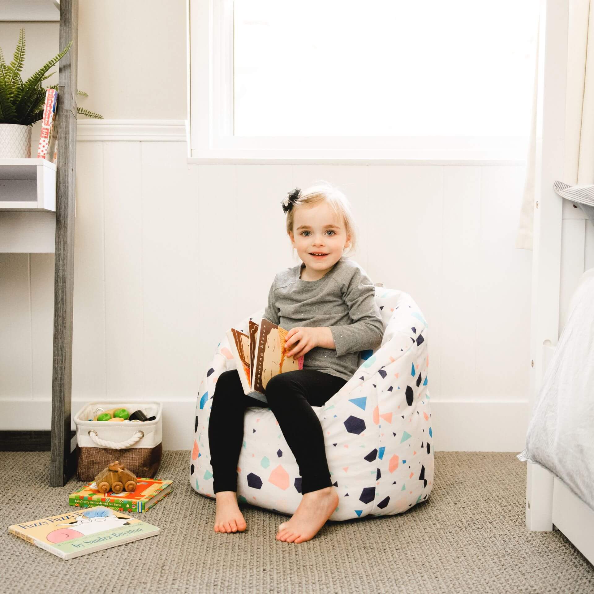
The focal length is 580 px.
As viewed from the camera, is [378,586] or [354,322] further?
[354,322]

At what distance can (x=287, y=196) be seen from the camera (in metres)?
1.58

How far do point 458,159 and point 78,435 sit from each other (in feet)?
4.47

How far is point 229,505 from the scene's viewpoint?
4.21 ft

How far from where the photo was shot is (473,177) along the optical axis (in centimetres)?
181

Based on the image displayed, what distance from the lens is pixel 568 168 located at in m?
1.56

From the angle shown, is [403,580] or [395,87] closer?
[403,580]

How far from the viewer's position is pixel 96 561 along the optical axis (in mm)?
1112

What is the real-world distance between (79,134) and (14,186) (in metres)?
0.28

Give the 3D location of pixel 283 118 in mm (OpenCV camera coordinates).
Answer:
(-44, -597, 1951)

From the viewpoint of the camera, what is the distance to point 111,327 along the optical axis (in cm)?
185

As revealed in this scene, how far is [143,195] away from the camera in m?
1.82

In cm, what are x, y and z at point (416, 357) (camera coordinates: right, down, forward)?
(28, 14, 138)

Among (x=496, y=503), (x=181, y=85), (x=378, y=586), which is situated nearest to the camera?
(x=378, y=586)

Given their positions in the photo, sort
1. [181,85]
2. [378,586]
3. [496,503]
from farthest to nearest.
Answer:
[181,85]
[496,503]
[378,586]

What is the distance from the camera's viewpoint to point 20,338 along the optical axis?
6.07ft

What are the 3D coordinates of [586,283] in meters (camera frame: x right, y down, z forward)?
(0.54, -0.02, 1.08)

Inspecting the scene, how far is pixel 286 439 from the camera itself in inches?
50.1

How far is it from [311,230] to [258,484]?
0.63m

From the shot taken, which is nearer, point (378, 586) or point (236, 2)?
point (378, 586)

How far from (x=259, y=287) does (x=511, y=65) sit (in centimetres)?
111

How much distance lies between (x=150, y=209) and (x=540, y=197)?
1146 mm

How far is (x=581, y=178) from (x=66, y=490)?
1.54 meters
